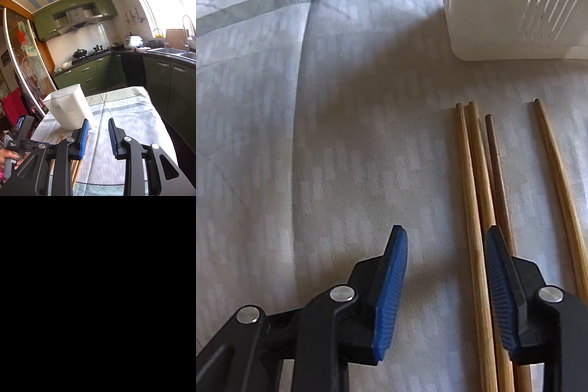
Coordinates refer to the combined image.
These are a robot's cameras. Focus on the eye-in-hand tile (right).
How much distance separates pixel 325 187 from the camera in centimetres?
15.2

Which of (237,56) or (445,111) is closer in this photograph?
(445,111)

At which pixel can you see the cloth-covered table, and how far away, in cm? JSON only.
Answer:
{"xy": [294, 111], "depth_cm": 16.2}

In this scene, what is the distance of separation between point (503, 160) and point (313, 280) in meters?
0.109

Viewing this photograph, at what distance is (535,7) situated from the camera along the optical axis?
0.108 meters

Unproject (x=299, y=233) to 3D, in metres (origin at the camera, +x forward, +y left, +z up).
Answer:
(0.149, 0.046, -0.019)

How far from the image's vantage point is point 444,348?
5.20 inches

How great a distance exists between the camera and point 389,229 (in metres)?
0.144

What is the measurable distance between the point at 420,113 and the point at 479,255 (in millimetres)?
75

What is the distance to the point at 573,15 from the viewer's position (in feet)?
0.355

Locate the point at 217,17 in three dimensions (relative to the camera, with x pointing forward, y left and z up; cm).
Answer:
(18.7, 14.3, 13.0)

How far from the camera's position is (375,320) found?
7.8cm

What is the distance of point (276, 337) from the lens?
7.6 cm

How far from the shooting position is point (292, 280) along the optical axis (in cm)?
14.6

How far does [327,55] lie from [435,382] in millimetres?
182

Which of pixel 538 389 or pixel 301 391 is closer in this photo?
pixel 301 391

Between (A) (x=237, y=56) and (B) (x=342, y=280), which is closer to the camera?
(B) (x=342, y=280)

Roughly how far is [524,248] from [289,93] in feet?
0.485
